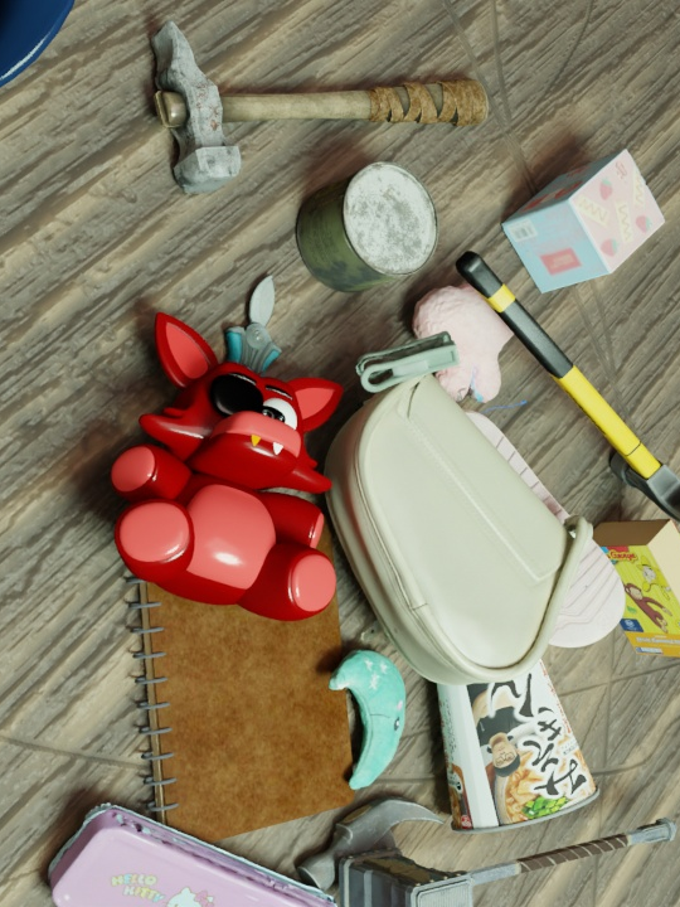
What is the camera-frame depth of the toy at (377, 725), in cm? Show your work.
Edges: (354, 650), (379, 776)
Real size across the view: about 10.1 cm
Size in pixels = sqrt((379 - 354)^2 + (776 - 650)^2) = 128 px
Focal length: about 1160 px
Depth = focal length * real size / size in pixels = 1160 * 10.1 / 128 = 91.5 cm
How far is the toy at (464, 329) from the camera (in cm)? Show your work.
Edges: (462, 284), (462, 400)
Real size across the view: about 9.9 cm
Size in pixels = 400 - 284 = 116 px
Depth = focal length * real size / size in pixels = 1160 * 9.9 / 116 = 99.0 cm
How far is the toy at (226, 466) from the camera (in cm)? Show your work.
Edges: (179, 320), (179, 597)
Real size across the view: about 19.1 cm
Size in pixels = 597 - 320 = 277 px
Depth = focal length * real size / size in pixels = 1160 * 19.1 / 277 = 80.0 cm
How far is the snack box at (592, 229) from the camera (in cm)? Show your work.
Edges: (522, 264), (649, 187)
Real size across the view: about 13.4 cm
Size in pixels = sqrt((649 - 522)^2 + (264 - 187)^2) = 149 px
Depth = focal length * real size / size in pixels = 1160 * 13.4 / 149 = 104.3 cm
